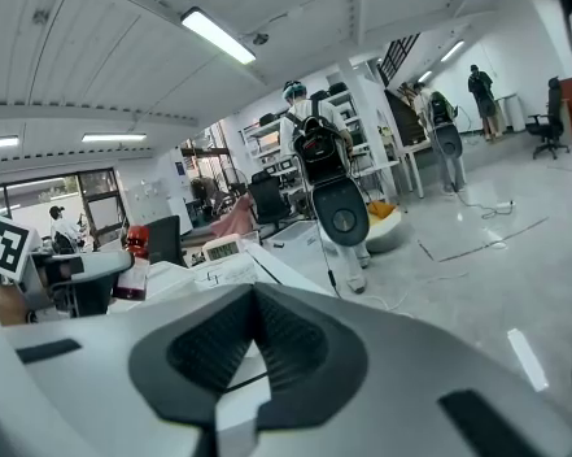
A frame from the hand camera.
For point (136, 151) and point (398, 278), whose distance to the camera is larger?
point (136, 151)
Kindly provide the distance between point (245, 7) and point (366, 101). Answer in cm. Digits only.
227
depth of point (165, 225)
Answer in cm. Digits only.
126
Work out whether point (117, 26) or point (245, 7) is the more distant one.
point (245, 7)
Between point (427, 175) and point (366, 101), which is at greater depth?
point (427, 175)
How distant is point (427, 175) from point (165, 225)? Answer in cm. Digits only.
397
